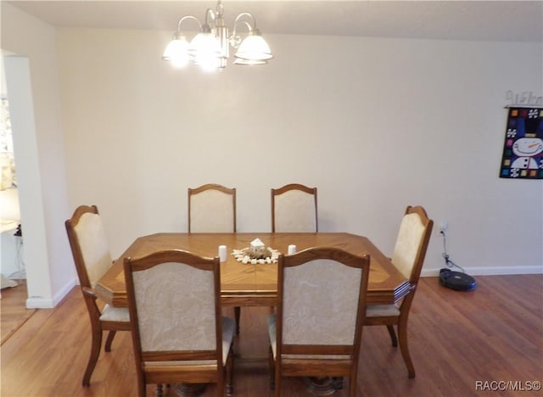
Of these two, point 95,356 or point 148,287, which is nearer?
point 148,287

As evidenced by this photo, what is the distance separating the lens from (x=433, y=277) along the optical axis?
3.84 m

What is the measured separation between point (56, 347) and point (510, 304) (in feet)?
12.0

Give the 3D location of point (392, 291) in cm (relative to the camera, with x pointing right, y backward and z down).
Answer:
(61, -188, 47)

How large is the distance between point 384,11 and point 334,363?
92.1 inches

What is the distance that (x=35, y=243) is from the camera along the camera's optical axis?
3.00 m

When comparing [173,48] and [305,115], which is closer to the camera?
[173,48]

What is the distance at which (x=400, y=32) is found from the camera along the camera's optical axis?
3.20 meters

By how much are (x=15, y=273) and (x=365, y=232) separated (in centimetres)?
349

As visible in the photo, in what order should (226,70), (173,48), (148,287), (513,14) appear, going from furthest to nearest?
(226,70) → (513,14) → (173,48) → (148,287)

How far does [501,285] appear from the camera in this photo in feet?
12.0

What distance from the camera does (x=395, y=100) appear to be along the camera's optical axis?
138 inches

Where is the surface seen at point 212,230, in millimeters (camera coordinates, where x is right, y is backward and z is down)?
(-480, -3029, 259)

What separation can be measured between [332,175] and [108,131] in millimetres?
2101

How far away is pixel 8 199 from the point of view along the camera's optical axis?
3.61 m

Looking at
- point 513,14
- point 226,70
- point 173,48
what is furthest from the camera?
point 226,70

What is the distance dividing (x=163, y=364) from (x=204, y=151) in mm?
2114

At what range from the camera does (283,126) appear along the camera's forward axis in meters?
3.46

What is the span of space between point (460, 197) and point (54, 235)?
380cm

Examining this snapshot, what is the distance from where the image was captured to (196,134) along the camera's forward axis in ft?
11.2

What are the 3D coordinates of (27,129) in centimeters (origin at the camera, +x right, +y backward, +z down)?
(-186, -283, -53)

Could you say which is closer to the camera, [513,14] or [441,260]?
[513,14]

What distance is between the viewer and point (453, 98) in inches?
140
